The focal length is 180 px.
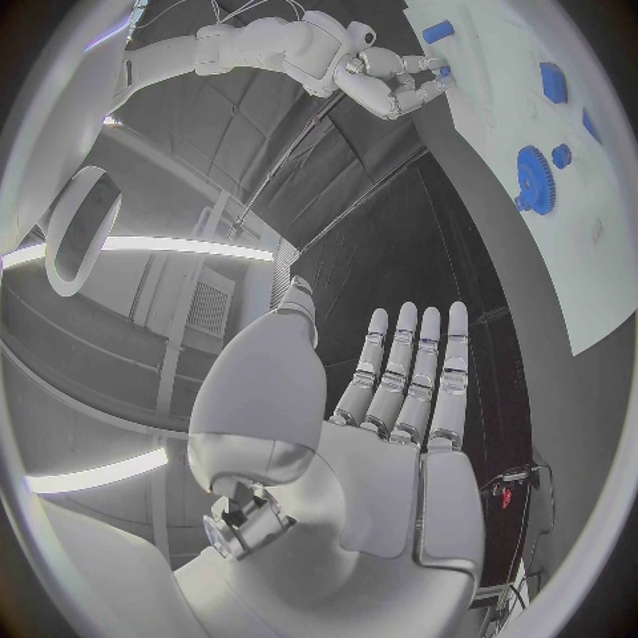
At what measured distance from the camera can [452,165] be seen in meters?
0.368

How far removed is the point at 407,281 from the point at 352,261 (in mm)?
393

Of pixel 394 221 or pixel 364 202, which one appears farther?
pixel 364 202

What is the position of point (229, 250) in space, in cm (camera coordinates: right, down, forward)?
(-85.0, -51.9, 148.3)

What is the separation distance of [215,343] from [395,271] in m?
2.034

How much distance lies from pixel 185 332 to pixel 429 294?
229.6 centimetres

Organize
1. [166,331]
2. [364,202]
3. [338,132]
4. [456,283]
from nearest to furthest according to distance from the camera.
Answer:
[456,283], [338,132], [364,202], [166,331]

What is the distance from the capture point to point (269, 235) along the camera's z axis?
2.231m

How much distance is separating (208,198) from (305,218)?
5.867ft

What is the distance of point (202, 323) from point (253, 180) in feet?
4.873

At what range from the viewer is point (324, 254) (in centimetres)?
135.0

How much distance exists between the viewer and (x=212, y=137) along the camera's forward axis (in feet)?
2.654

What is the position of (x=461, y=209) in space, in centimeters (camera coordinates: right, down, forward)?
(78.8, -50.6, 76.9)

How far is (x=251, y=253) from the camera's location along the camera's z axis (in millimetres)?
1610

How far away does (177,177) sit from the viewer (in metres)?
1.722

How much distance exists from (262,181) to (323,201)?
463 mm

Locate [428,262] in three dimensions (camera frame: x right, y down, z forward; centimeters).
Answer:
(57.4, -25.4, 86.0)

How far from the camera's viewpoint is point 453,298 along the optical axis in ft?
2.395

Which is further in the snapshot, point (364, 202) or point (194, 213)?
point (194, 213)

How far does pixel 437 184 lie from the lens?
34.19 inches

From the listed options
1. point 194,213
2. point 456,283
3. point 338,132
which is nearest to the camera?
point 456,283

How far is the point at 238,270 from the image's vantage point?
2247 millimetres
